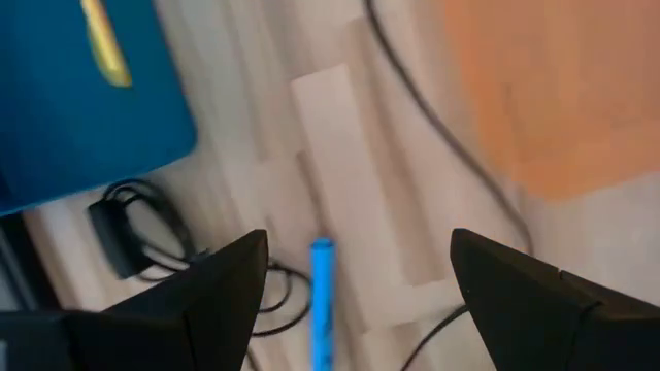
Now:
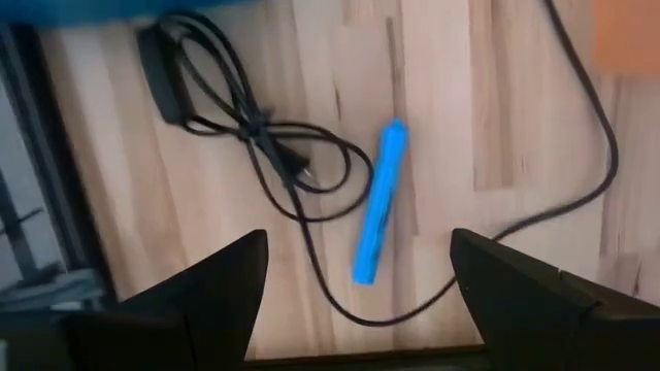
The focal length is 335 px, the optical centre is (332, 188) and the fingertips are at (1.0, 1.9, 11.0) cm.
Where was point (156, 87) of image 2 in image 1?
[109, 250]
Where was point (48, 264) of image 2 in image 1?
out of view
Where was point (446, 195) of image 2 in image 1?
[384, 293]
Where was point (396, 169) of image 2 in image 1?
[329, 282]
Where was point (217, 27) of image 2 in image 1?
[156, 186]
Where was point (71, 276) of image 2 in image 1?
out of view
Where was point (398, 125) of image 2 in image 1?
[322, 244]
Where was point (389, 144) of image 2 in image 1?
[319, 258]
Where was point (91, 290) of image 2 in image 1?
out of view
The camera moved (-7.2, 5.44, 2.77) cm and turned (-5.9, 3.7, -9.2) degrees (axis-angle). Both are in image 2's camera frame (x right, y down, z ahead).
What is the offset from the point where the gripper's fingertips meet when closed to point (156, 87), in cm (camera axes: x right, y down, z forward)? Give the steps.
Match in image 1: (109, 250)
Lens distortion: small
With the camera's turn undone = (109, 250) rotated by (5.9, -3.7, 9.2) degrees = (74, 178)
Parallax in y = 178 - 87 = 91 px
Pixels from centre = 178 - 188 = -10 px
Depth = (focal length * move down - pixels from centre * move ahead) / parallax = (335 * 5.44 - (-10) * 2.77) / 91 = (1822.4 - (-27.7)) / 91 = 1850.1 / 91 = 20.3 cm
Right of the camera ~ -10.8 cm
Down from the camera ~ -6.2 cm
From the fingertips = (right, down, depth) - fingertips = (-10.8, -6.2, 20.3) - (1.0, 1.9, 11.0) = (-11.8, -8.1, 9.3) cm
Between the fingers? no
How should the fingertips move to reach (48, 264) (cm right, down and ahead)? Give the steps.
Match in image 1: out of view, so can't triangulate
Depth ~ 24.9 cm
Right of the camera ~ -21.4 cm
Down from the camera ~ 5.7 cm
From the fingertips = (right, down, depth) - fingertips = (-21.4, 5.7, 24.9) - (1.0, 1.9, 11.0) = (-22.4, 3.8, 13.9) cm
Between the fingers? no
